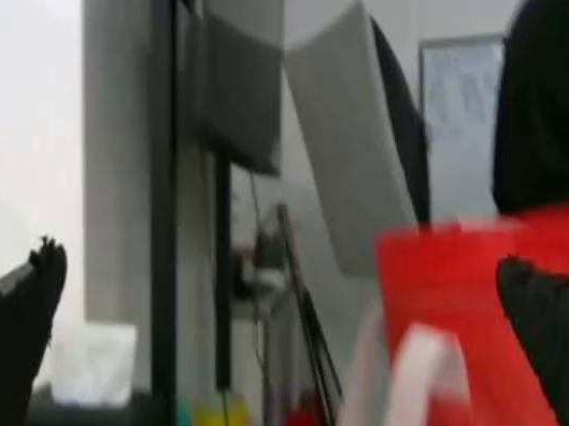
[request] Work out which of the point at 522,69 and the point at 70,209 is closer to the camera.
[reply] Looking at the point at 522,69 and the point at 70,209, what sits nearer the lens is the point at 70,209.
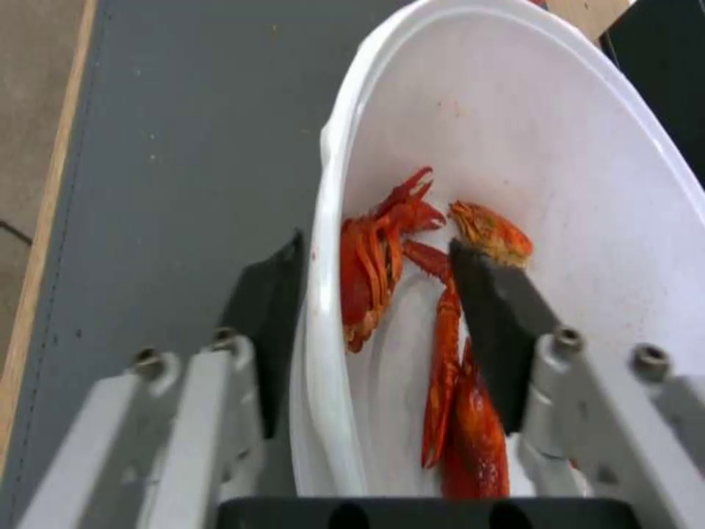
[request] Work out which of the point at 235,220 and the point at 52,230 is closer to the camera.
[reply] Looking at the point at 235,220 and the point at 52,230, what sits nearer the lens is the point at 52,230.
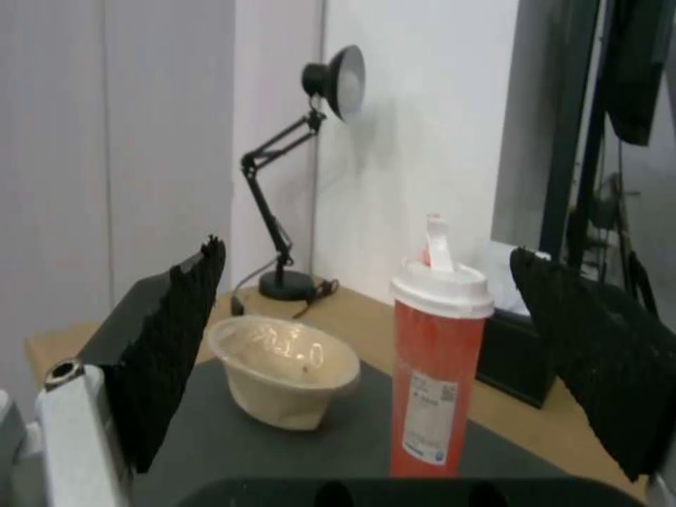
[request] Work out which of the point at 266,323 and the point at 50,44 is closer to the camera.
[reply] Looking at the point at 266,323 and the point at 50,44, what sits nearer the lens is the point at 266,323.
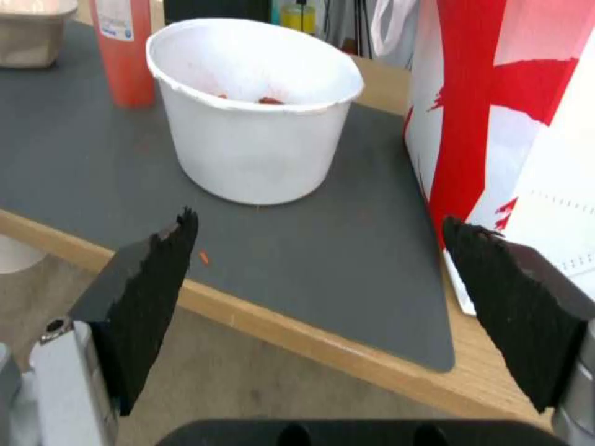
[request] Work out which of the point at 546,320 and the point at 99,166 is closer to the camera.
[reply] Looking at the point at 546,320 and the point at 99,166, what sits nearer the lens is the point at 546,320.
